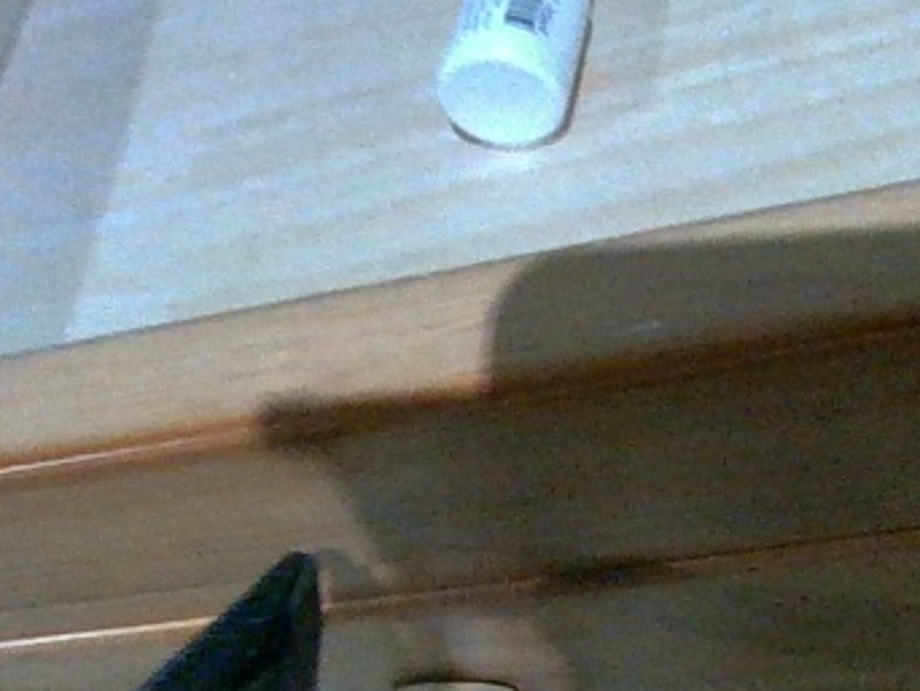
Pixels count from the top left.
Gripper-view vertical move to the drawer located at (797, 251):
up
the medicine bottle located at (520, 20) fingertip range:
159mm
